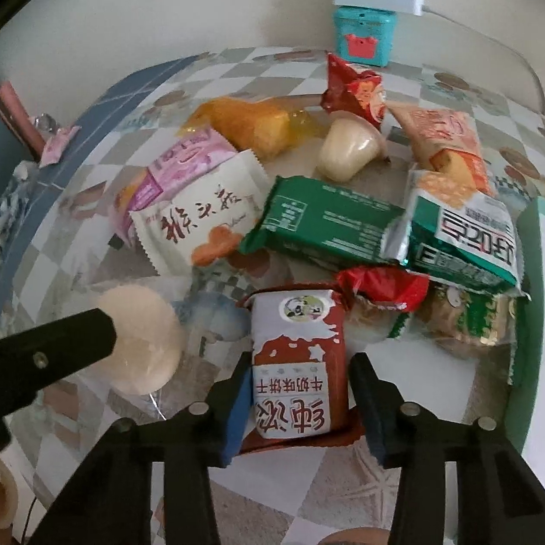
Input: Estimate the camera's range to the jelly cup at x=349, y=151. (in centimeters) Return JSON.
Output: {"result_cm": 14.6}
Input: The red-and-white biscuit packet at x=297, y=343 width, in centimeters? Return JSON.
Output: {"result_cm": 3.8}
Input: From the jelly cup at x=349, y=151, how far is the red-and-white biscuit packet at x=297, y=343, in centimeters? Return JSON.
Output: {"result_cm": 11.8}
